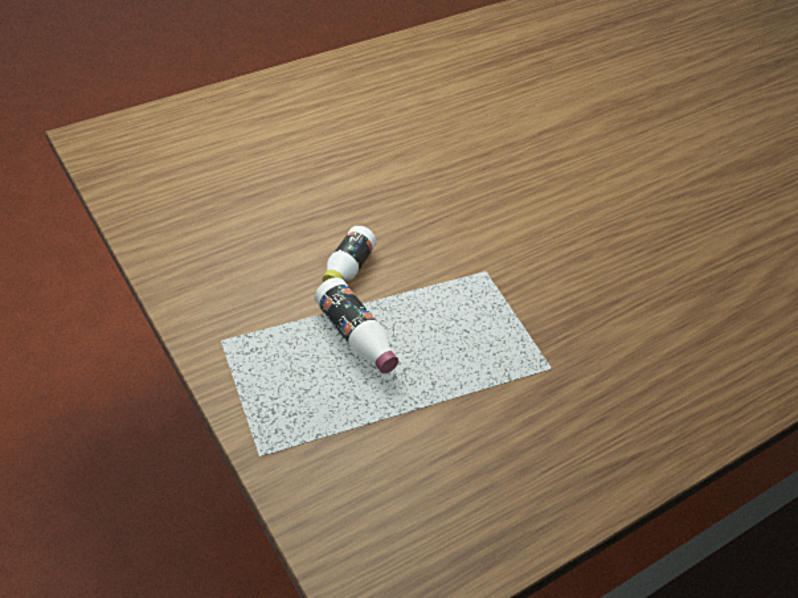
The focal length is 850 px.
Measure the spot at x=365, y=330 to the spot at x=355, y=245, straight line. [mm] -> 178
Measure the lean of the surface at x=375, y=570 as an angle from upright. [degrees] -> 90
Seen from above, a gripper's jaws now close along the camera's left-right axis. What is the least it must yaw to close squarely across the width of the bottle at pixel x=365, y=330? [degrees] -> 35
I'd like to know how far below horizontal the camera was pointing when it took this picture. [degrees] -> 46
